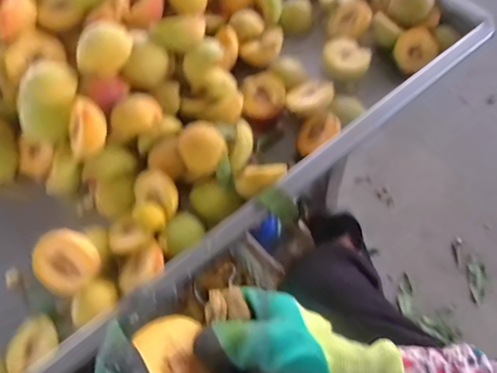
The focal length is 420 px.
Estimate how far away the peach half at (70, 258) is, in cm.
44.5
